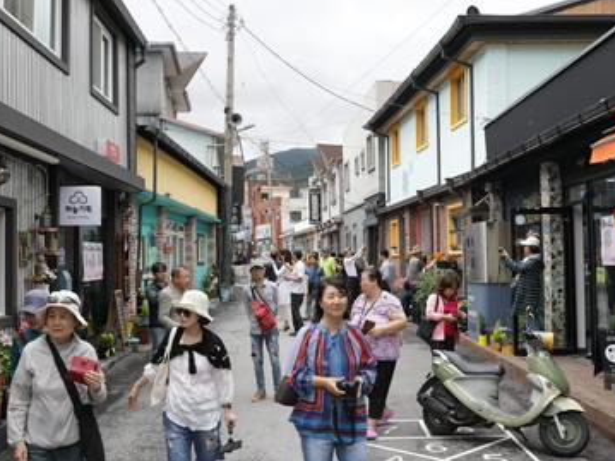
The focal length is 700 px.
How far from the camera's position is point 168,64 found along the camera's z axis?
23512mm

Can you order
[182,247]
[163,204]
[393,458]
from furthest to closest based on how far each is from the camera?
[182,247]
[163,204]
[393,458]

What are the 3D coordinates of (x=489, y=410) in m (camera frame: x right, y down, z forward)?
(1.79, 1.78, 7.04)

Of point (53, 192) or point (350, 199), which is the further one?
point (350, 199)

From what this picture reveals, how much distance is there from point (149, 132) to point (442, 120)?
26.0 ft

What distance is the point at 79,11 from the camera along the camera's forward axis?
10713mm

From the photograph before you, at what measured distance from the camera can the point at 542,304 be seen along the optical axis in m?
11.8

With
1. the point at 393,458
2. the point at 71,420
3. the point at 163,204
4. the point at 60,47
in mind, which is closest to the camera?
the point at 71,420

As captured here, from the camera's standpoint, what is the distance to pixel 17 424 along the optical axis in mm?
3987

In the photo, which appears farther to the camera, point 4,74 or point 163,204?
point 163,204

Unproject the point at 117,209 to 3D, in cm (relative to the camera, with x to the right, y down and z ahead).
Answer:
(-387, -42, 1416)

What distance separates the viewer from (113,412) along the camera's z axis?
8.57 metres

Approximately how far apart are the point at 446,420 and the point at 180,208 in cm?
1407

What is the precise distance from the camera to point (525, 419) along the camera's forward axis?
6.76 meters

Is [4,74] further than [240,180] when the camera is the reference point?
No

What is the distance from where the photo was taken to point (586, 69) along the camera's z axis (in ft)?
31.5

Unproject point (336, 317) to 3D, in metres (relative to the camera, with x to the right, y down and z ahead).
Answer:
(0.18, 0.56, 4.54)

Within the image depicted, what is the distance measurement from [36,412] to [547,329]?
29.8 feet

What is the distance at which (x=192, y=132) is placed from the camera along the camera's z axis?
3332 centimetres

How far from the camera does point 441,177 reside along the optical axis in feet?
61.2

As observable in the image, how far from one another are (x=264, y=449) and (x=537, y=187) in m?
7.58

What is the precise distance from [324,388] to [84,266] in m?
8.06

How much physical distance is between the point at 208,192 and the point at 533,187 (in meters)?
16.3
